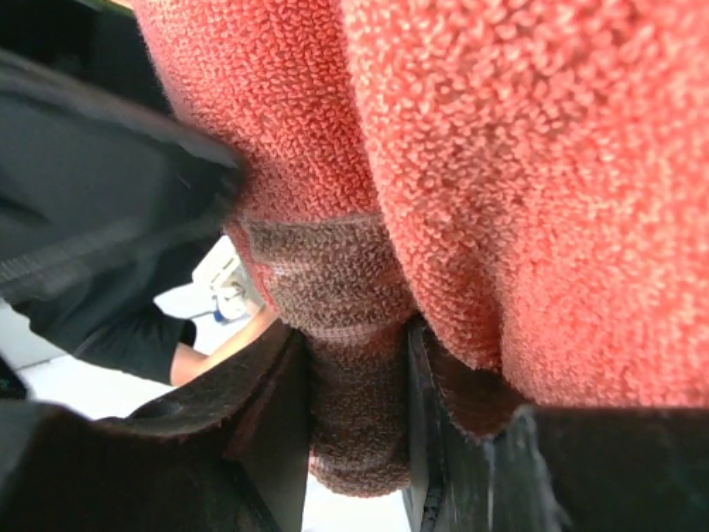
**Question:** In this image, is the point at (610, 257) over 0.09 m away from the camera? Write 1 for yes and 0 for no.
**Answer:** 0

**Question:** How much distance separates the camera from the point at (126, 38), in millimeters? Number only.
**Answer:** 158

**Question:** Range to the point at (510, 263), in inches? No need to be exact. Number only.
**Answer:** 3

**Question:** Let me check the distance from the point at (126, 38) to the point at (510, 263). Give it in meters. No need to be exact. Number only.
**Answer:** 0.13

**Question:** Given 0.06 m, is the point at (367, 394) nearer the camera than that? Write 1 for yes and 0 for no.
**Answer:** 0

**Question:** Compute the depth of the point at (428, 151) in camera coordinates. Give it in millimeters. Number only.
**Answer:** 73

